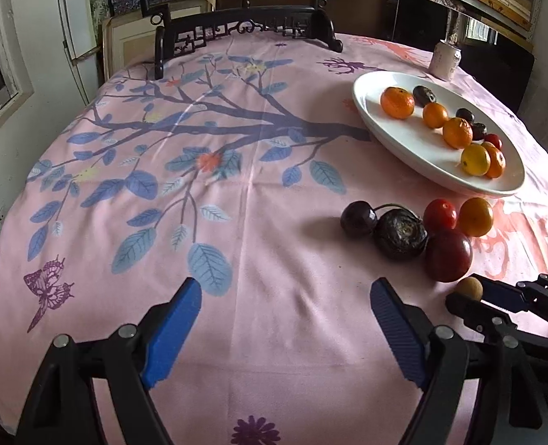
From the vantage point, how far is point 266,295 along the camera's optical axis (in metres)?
0.160

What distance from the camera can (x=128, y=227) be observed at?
188 mm

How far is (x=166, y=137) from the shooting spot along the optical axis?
0.259m

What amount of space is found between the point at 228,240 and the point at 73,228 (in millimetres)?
155

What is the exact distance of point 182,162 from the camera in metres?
0.233

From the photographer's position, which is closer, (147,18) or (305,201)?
(305,201)

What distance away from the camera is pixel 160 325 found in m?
0.080

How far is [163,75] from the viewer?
0.369 metres

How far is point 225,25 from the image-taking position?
0.392 meters

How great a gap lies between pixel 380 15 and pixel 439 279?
1.259 meters

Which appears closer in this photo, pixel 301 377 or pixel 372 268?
pixel 301 377

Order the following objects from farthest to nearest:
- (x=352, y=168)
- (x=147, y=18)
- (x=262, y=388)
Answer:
1. (x=147, y=18)
2. (x=352, y=168)
3. (x=262, y=388)

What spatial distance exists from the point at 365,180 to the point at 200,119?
198 millimetres

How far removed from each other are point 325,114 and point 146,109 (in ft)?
0.802

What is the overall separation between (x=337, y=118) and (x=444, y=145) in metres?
0.139

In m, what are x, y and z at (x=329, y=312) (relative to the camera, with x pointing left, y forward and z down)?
(-0.035, 0.154, 0.058)

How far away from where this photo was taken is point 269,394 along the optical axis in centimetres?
12.3

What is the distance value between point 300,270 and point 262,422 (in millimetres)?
103

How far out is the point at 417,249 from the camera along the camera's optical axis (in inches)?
6.32

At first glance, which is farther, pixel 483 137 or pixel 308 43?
pixel 308 43

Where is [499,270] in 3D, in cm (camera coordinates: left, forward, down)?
(-20.7, 16.6, 4.8)

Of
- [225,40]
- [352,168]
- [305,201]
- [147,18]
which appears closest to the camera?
[305,201]

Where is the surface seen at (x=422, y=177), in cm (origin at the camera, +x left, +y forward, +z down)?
(-15.1, 22.7, -4.5)
